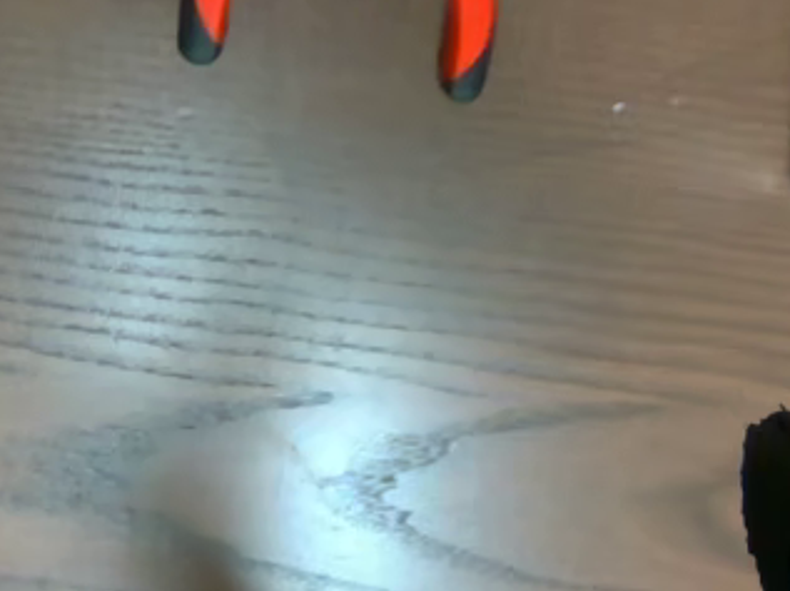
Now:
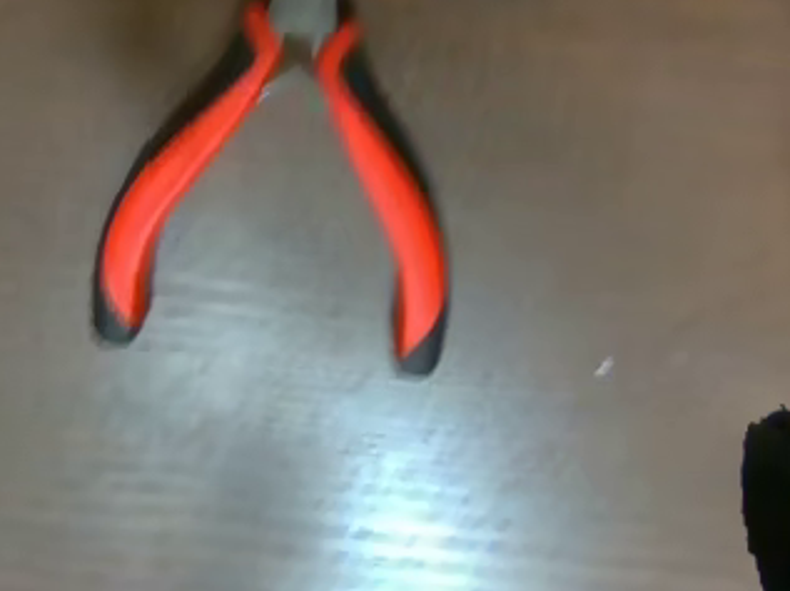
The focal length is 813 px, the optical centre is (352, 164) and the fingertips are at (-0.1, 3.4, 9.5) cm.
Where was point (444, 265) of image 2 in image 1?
out of view
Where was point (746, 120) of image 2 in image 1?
out of view
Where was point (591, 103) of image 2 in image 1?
out of view
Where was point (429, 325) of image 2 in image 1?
[479, 49]
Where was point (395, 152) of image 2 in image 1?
out of view
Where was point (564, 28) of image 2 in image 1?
out of view
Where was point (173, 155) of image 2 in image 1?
out of view
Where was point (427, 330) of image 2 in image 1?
[476, 53]
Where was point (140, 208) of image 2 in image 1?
out of view
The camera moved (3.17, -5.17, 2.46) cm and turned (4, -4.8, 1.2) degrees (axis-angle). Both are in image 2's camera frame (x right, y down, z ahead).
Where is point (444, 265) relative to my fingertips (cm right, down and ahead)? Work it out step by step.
In image 1: out of view, so can't triangulate
Depth by eye ≈ 18.2 cm
Right of the camera = (x − centre x) × depth / focal length = (444 − 352) × 18.2 / 813 = 2.1 cm
Down from the camera = (y − centre y) × depth / focal length = (265 − 164) × 18.2 / 813 = 2.3 cm
Offset = (right, down, depth) − fingertips = (2.1, 2.3, 18.2) − (-0.1, 3.4, 9.5) = (2.2, -1.1, 8.7) cm
Is that point where the fingertips would close? no
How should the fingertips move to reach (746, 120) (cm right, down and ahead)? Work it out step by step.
In image 1: out of view, so can't triangulate
Depth by eye ≈ 18.6 cm
Right of the camera = (x − centre x) × depth / focal length = (746 − 352) × 18.6 / 813 = 9.0 cm
Down from the camera = (y − centre y) × depth / focal length = (120 − 164) × 18.6 / 813 = -1.0 cm
Offset = (right, down, depth) − fingertips = (9.0, -1.0, 18.6) − (-0.1, 3.4, 9.5) = (9.1, -4.4, 9.1) cm
Is that point where the fingertips would close? no
